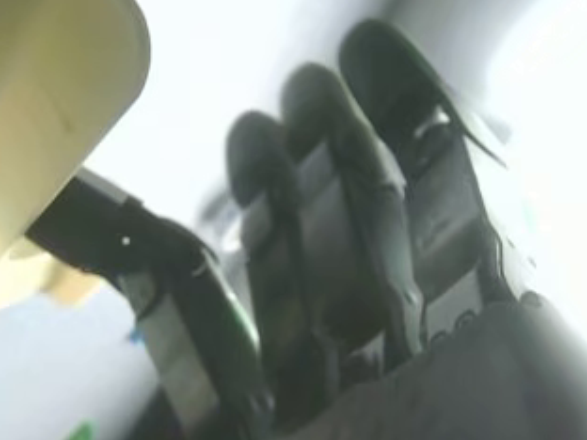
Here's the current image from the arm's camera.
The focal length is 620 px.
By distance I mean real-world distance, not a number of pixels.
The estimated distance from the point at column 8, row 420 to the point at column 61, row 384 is 4.1 centimeters.
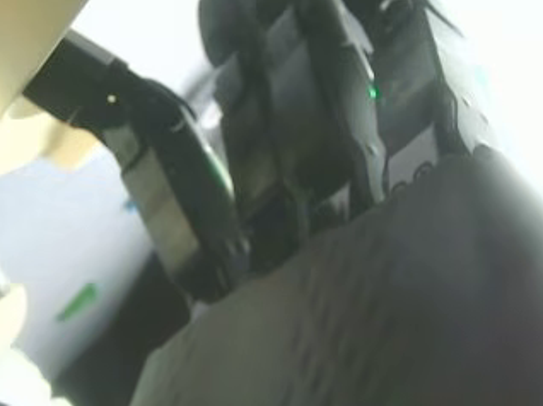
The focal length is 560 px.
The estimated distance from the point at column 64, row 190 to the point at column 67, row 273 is 15.6 centimeters.
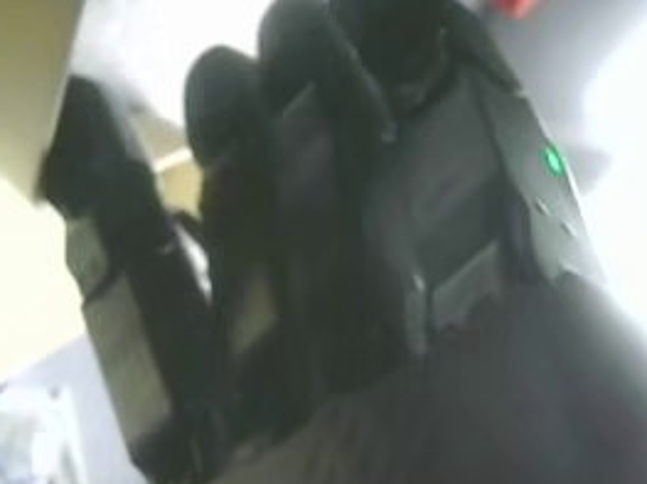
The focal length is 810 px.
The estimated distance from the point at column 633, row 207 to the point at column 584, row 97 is 6.3 centimeters.
